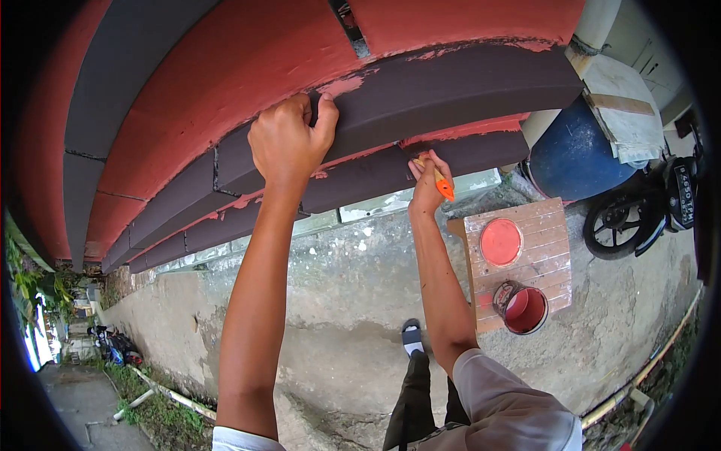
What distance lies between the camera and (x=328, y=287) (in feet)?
4.583

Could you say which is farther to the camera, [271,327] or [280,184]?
[280,184]

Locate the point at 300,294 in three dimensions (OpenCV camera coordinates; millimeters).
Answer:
(-405, 456, 1471)

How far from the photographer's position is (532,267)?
689 millimetres

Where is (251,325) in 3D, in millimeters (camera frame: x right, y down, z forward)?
(-113, 102, 206)

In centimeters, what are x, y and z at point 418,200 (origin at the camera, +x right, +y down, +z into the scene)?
(10.8, -4.9, 42.2)

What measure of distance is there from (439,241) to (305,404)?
65.11 inches

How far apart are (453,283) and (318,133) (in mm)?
322

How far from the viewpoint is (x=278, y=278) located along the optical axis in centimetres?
24.2

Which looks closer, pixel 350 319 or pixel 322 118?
pixel 322 118

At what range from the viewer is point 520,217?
703 mm

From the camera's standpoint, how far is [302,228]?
90.4 cm

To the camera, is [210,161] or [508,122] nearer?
[210,161]

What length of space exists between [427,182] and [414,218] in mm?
73

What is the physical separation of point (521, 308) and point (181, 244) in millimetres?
1382

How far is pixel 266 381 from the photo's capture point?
0.662 ft

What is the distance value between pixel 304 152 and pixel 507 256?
779 mm

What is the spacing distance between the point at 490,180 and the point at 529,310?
49.1cm

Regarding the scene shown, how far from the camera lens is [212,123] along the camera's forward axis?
27.7 centimetres

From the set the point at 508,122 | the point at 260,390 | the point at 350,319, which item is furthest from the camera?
the point at 350,319

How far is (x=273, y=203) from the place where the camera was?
0.835ft

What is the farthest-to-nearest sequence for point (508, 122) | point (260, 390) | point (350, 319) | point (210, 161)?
1. point (350, 319)
2. point (508, 122)
3. point (210, 161)
4. point (260, 390)

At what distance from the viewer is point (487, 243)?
29.04 inches
